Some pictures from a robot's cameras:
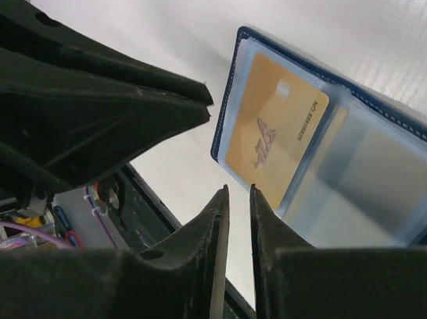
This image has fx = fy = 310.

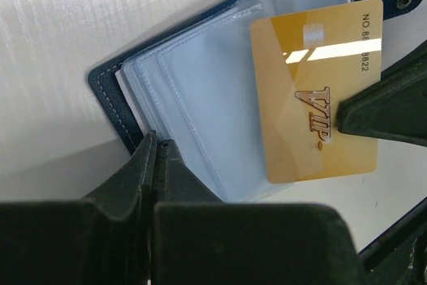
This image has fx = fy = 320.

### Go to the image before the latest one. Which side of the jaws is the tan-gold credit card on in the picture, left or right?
right

